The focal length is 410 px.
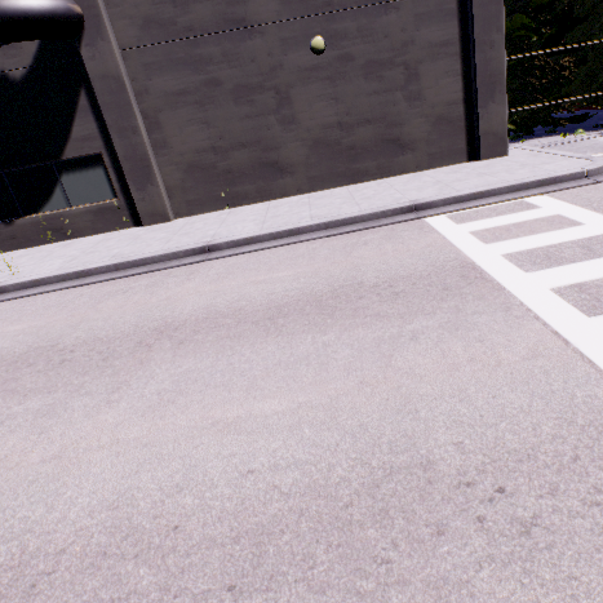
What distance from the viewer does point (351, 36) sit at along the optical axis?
36.9 feet

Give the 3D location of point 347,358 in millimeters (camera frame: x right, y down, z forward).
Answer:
(572, 645, 4924)

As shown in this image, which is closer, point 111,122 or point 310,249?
point 310,249

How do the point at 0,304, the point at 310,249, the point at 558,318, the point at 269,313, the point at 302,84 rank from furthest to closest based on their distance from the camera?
the point at 302,84 → the point at 0,304 → the point at 310,249 → the point at 269,313 → the point at 558,318

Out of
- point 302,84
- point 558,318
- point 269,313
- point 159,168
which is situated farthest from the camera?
point 159,168

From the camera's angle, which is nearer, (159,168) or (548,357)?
(548,357)

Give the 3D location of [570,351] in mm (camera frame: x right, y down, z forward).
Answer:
(2789, 511, 4089)

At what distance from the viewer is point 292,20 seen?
437 inches

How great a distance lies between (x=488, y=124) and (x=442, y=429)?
461 inches

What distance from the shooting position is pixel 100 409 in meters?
5.17

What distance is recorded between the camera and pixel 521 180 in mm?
9372

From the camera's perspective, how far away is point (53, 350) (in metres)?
6.99

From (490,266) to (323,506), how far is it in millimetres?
4578

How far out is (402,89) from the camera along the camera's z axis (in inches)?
466

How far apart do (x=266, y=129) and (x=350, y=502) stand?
1148cm

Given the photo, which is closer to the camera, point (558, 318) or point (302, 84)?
point (558, 318)

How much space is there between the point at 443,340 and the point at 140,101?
11.6m

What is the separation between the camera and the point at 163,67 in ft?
38.3

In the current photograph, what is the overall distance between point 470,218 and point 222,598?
25.8 ft

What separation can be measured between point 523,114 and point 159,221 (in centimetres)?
1452

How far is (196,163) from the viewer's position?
1283 centimetres

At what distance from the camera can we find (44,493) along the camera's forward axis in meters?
4.16

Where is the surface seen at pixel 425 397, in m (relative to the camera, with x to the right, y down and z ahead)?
(1.23, 0.91, 4.04)
